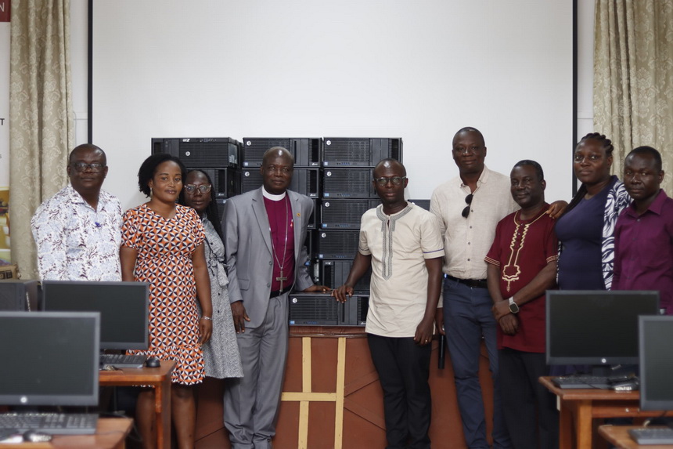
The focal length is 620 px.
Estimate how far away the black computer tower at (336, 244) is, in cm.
399.4
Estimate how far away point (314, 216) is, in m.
4.043
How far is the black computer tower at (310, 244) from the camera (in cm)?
397.1
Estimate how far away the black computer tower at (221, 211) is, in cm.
396.2
